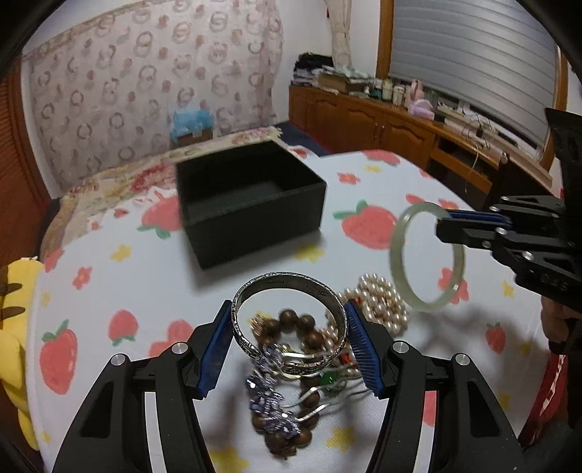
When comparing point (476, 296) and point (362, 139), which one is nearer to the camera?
point (476, 296)

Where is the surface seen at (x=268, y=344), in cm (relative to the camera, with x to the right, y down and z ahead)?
(-1.4, 6.2, 13.3)

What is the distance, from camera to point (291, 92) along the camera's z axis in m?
1.852

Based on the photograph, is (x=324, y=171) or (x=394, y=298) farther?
(x=324, y=171)

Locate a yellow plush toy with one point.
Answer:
[11, 309]

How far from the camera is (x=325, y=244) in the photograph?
0.726 feet

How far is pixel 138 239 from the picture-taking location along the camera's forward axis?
0.219 m

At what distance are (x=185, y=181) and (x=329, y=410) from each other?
27.2 cm

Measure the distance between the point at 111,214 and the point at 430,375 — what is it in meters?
0.931

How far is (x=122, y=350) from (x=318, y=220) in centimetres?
22.3

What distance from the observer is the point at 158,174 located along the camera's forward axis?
0.915 m

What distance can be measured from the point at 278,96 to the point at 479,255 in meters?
2.251

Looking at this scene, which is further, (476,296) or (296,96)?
(296,96)

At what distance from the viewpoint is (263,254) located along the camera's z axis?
8.30 inches

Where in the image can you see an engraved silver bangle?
(287,280)

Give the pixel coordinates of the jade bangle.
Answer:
(400, 233)

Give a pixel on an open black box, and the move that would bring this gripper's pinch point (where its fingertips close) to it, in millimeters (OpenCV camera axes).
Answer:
(251, 222), offset (-32, -55, 52)

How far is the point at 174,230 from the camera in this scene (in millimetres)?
230

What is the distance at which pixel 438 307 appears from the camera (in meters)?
0.123

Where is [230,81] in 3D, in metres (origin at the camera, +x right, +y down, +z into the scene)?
(-0.529, -1.457, 1.514)

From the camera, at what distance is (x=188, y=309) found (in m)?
0.168
